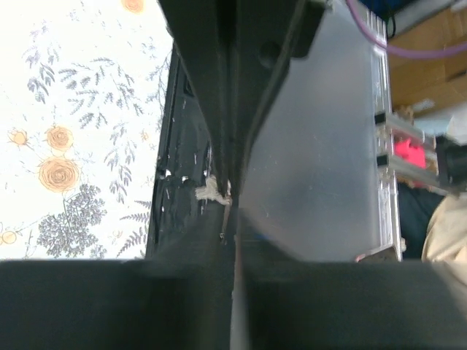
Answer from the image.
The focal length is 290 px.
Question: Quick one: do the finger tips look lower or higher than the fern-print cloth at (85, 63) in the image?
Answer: lower

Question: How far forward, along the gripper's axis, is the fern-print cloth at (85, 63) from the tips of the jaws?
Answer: 24.8 centimetres

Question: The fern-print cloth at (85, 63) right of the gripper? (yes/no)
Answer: no

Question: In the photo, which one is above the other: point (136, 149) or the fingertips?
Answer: point (136, 149)

